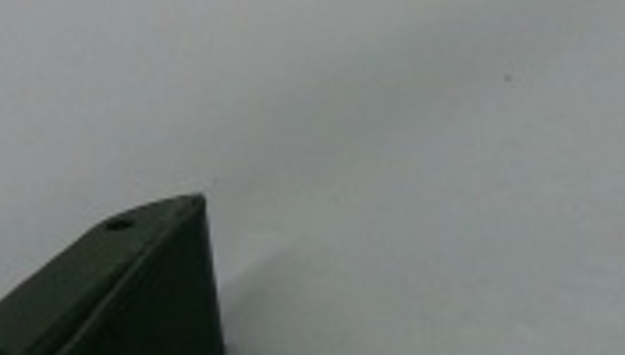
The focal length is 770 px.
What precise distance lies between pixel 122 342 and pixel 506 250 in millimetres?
75

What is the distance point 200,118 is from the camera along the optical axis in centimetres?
16.5

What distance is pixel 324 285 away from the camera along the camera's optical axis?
0.14 m

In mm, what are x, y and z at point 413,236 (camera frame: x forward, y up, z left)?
(143, -11, -19)

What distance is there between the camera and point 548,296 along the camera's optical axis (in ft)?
0.43

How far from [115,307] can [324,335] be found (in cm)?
6.0

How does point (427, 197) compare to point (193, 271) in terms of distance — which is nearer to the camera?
point (193, 271)

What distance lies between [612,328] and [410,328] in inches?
1.39

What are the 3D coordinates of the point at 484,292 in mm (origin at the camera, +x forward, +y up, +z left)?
(134, -21, -31)

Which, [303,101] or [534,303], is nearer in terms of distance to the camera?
[534,303]

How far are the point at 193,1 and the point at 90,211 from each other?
5.3 cm

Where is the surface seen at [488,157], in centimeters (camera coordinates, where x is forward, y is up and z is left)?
(14.7, 0.4, -3.4)

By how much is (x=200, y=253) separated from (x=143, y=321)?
16 mm

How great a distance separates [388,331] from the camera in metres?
0.14

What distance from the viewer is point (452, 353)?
13.0 centimetres

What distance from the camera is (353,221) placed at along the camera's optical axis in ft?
0.48

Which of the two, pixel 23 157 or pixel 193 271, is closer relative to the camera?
pixel 193 271

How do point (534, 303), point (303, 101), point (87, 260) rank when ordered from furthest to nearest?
1. point (303, 101)
2. point (534, 303)
3. point (87, 260)

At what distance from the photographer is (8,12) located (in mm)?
190

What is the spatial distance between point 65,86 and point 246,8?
4.1 cm

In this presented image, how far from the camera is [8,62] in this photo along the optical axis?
0.597ft

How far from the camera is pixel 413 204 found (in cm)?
14.6

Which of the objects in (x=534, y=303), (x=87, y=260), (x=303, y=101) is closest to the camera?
(x=87, y=260)
